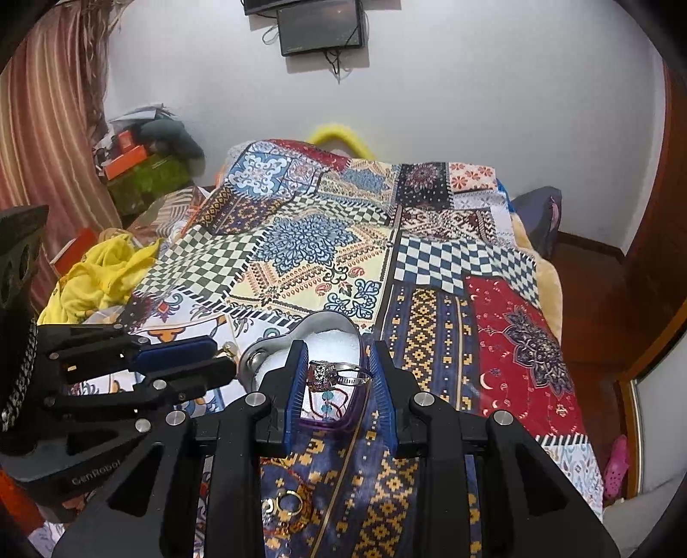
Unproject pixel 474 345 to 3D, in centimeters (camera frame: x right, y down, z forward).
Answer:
(12.1, 5.4, 20.5)

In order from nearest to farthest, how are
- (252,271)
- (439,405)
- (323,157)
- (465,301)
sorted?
(439,405)
(465,301)
(252,271)
(323,157)

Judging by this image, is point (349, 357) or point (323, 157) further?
point (323, 157)

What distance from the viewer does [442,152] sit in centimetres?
114.2

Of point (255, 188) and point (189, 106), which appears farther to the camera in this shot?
point (189, 106)

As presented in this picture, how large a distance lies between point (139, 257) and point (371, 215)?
21.57 inches

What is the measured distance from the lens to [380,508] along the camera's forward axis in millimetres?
122

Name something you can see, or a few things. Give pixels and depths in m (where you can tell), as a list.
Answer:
- yellow cloth [102, 270]
- blanket [429, 343]: 0.215 m
- stone [322, 371]: 0.138 m
- dark screen [320, 25]

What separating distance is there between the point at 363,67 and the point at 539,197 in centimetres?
104.3

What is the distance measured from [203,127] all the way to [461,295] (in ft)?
5.693

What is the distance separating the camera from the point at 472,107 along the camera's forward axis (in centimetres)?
92.7

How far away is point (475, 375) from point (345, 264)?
17.7 centimetres

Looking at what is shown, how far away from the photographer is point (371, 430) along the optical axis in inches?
6.70

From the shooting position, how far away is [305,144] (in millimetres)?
692

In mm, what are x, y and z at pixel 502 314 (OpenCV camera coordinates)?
(174, 32, 236)

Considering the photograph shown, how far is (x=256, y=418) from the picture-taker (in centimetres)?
6.9

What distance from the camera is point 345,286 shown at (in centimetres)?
27.7

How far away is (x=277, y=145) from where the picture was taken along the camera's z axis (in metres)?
0.623
